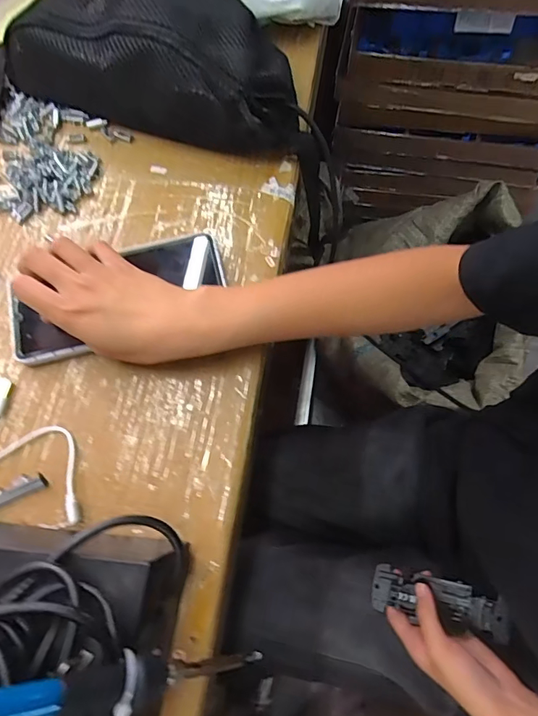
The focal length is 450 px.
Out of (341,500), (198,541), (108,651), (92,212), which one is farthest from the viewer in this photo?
(341,500)

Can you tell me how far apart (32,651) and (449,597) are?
1.115ft

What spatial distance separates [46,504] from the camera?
1.072 feet

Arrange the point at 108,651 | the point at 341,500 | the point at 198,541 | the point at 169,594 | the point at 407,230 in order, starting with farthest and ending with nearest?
the point at 407,230
the point at 341,500
the point at 198,541
the point at 169,594
the point at 108,651

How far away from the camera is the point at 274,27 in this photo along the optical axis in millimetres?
455

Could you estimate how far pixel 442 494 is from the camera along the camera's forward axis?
1.572ft

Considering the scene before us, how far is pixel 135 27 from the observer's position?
37.2 centimetres

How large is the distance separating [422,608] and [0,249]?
48.7 cm

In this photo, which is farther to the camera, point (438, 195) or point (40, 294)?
point (438, 195)

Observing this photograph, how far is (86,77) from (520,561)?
21.55 inches

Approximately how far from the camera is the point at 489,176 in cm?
97.0

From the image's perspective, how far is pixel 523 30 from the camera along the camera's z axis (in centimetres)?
75.0

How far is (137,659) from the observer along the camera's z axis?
229 mm

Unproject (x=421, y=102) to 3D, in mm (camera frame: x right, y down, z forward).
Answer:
(310, -504, 867)

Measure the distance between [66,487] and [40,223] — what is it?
0.764 ft

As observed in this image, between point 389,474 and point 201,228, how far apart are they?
33.7cm

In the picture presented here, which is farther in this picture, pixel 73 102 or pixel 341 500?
pixel 341 500

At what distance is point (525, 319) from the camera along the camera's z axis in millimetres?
312

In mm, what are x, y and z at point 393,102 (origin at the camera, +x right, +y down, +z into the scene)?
(257, -509, 882)

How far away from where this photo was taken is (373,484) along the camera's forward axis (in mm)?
509

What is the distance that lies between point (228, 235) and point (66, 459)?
0.710ft

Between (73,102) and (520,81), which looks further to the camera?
(520,81)

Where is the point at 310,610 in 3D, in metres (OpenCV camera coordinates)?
(0.045, 0.250, 0.429)
